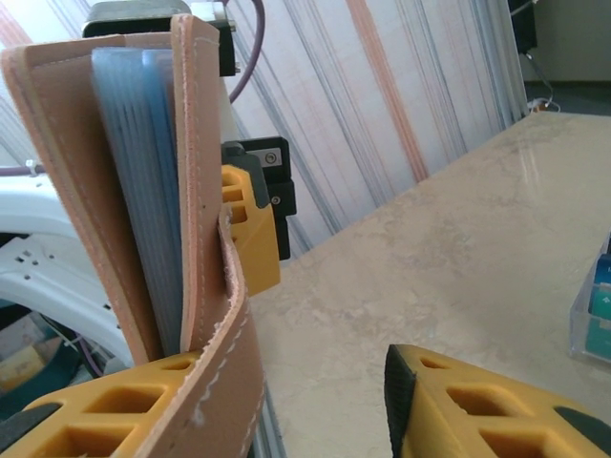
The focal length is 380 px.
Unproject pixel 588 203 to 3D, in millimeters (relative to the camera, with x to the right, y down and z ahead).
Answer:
(385, -31, 503)

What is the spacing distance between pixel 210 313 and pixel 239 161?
104 mm

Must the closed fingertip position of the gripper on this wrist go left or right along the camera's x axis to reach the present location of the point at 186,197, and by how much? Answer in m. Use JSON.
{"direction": "left", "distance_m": 0.022}

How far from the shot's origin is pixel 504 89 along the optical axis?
0.796m

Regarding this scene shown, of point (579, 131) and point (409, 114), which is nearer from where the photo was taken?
point (579, 131)

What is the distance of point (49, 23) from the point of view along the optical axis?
0.573 m

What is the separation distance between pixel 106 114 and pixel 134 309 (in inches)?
1.60

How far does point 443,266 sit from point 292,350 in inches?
9.74

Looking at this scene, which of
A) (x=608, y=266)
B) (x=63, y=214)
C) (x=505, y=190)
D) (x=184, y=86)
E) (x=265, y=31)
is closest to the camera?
(x=184, y=86)

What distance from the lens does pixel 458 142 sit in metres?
0.825

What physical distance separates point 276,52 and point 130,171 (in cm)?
67.1

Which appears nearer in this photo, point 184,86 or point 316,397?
point 184,86

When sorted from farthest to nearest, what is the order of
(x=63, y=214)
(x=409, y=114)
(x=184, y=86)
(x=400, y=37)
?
(x=409, y=114) > (x=400, y=37) > (x=63, y=214) > (x=184, y=86)

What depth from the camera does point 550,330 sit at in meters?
0.386

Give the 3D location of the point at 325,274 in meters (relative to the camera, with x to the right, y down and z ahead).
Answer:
(0.038, 0.083, 0.660)

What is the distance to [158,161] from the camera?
0.071 meters

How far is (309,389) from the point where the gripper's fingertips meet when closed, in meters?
0.413

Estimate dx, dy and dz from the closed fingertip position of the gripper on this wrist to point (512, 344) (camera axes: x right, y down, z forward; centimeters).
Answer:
(21.9, 9.1, 29.9)

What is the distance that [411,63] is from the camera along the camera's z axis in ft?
2.423

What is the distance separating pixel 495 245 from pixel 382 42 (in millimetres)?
438

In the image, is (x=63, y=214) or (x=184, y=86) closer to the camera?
(x=184, y=86)

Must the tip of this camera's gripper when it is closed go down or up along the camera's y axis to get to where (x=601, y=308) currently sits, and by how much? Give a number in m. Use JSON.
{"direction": "down", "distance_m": 0.040}

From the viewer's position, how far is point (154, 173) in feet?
0.235

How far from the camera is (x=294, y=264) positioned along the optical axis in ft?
2.400

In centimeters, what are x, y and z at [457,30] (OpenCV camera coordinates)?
(30.3, -38.6, 73.2)

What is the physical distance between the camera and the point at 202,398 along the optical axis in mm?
64

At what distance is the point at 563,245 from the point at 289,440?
40.7 cm
